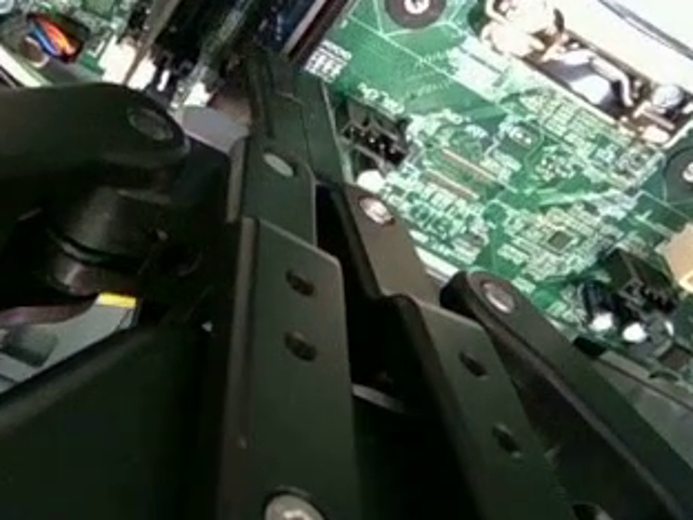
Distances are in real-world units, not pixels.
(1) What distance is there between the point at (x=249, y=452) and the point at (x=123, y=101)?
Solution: 2.3 inches
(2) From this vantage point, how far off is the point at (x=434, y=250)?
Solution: 8.5 inches
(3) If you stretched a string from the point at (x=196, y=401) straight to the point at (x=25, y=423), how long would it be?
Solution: 0.7 inches
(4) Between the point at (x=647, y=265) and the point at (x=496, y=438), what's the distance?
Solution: 5.5 inches
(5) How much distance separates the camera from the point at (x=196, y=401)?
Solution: 3.3 inches
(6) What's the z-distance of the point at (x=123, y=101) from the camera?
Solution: 4.5 inches
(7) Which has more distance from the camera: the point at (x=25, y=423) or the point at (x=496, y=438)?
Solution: The point at (x=496, y=438)
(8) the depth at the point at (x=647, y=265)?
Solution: 8.7 inches
